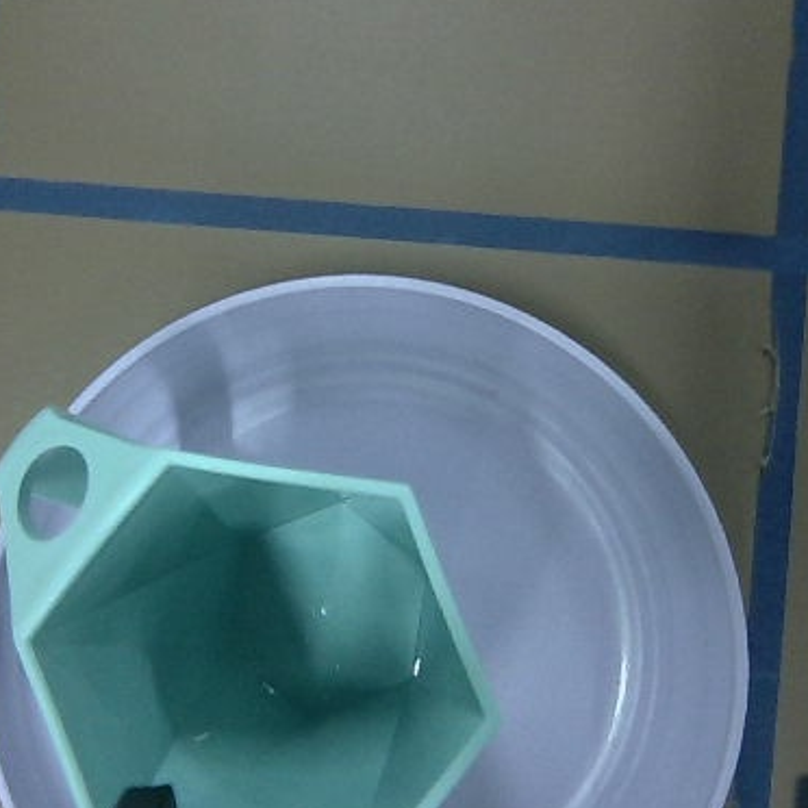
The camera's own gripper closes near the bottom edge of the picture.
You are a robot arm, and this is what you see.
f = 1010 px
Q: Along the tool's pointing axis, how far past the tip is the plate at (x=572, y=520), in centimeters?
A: 12.0 cm
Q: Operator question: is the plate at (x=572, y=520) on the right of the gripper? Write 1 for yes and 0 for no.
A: 1
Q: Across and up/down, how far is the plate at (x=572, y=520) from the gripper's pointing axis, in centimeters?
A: right by 3.4 cm; up by 2.3 cm
